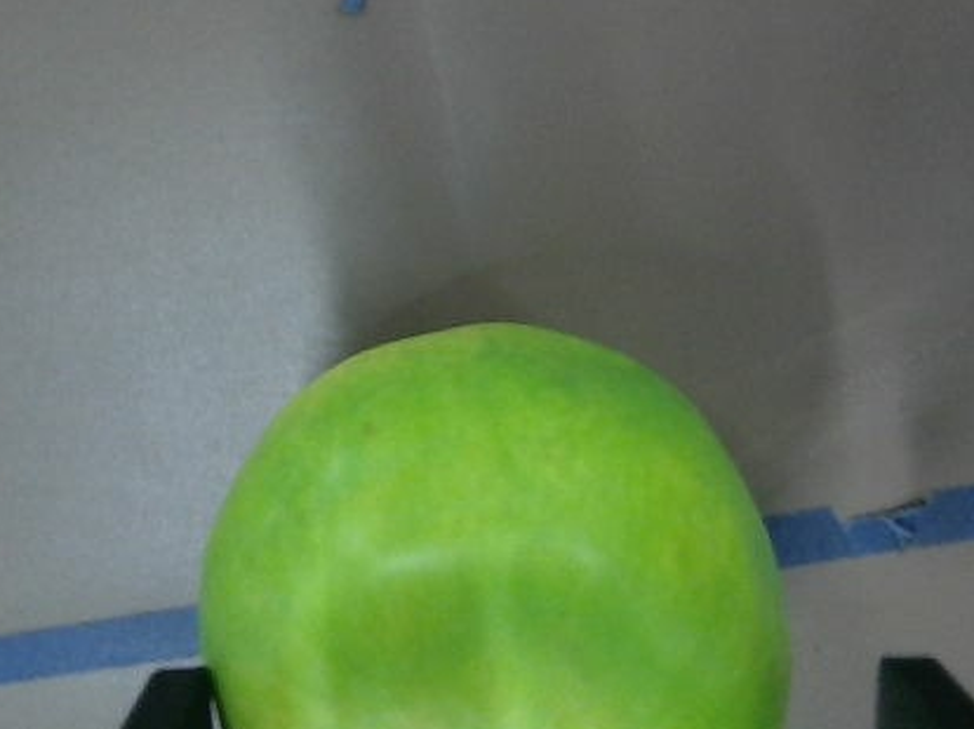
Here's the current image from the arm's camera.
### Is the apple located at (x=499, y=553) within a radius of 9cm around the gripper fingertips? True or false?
true

